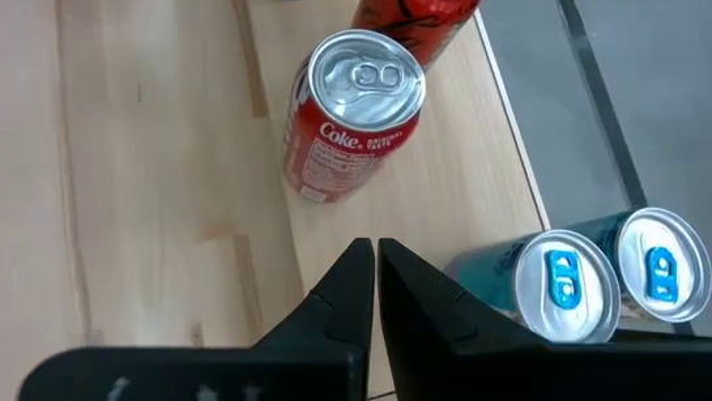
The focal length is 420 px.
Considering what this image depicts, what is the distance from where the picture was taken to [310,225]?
0.299 metres

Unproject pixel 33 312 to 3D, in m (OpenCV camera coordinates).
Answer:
(-0.220, 0.077, 0.282)

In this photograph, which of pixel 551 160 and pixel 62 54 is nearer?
pixel 62 54

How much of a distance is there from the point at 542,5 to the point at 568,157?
61.5 centimetres

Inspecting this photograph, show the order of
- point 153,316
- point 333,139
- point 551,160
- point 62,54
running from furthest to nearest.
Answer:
point 551,160 → point 62,54 → point 153,316 → point 333,139

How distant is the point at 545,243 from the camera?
0.615ft

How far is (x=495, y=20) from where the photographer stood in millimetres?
1543

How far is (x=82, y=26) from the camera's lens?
335 mm

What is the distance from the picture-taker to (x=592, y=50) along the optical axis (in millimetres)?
1625

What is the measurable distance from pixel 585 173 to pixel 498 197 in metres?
1.325

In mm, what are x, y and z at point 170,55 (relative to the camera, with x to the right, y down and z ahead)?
(-156, -122, 347)

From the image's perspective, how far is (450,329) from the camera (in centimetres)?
6.3

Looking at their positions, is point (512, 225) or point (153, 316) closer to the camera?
point (153, 316)

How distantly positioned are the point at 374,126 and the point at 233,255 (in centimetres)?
18.4

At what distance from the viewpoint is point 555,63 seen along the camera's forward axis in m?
1.562

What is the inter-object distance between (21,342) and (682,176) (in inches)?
76.35

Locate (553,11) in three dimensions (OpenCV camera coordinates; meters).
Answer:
(0.759, -0.730, 1.625)

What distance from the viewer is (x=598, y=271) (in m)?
0.190

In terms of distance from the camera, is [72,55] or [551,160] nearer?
[72,55]

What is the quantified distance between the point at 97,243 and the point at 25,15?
199 mm

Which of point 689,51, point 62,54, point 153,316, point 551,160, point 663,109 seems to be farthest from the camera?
point 689,51

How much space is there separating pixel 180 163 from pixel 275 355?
325 mm

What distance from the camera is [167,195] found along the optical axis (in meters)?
0.322
